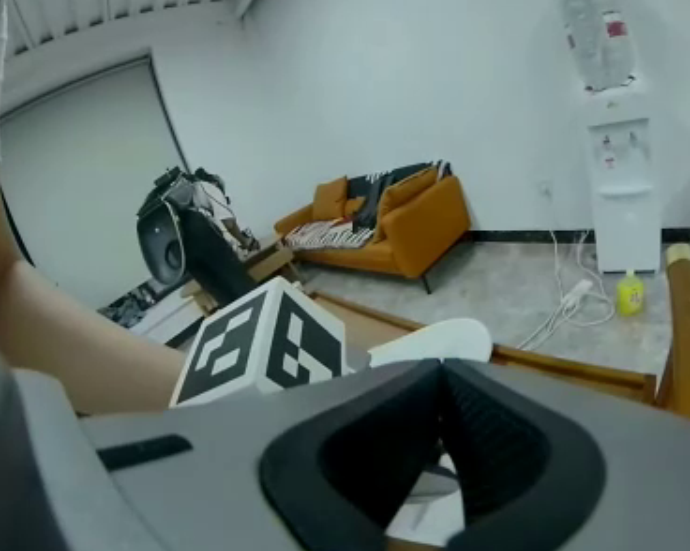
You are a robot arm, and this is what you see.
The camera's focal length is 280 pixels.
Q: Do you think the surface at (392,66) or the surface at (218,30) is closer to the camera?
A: The surface at (392,66).
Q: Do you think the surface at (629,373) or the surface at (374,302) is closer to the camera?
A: The surface at (629,373).
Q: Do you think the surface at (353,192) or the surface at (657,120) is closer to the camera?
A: The surface at (657,120).
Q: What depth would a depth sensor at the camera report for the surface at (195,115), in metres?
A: ~2.48 m.
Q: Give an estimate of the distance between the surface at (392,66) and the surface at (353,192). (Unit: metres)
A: ~1.11 m.
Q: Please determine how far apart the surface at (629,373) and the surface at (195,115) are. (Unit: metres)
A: ~3.28 m.
